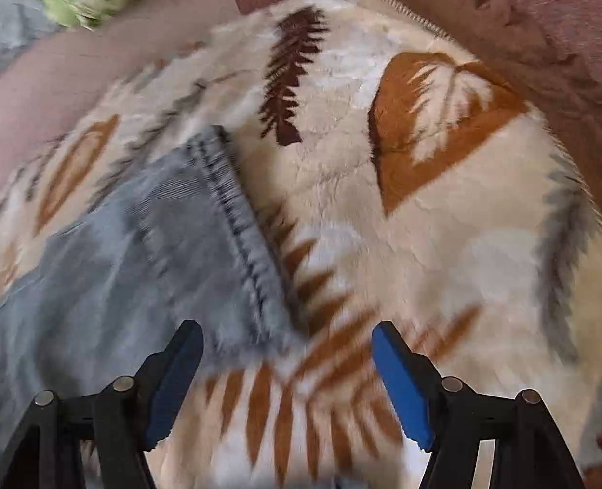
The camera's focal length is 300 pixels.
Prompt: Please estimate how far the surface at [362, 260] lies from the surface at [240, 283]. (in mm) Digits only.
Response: 69

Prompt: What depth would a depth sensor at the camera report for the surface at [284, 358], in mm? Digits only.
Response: 154

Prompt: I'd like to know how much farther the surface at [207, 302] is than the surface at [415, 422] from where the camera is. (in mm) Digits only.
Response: 96

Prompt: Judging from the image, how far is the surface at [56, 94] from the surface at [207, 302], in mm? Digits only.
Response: 462

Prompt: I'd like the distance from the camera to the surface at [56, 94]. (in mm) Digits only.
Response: 310

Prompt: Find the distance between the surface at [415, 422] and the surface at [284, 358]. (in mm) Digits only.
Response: 97

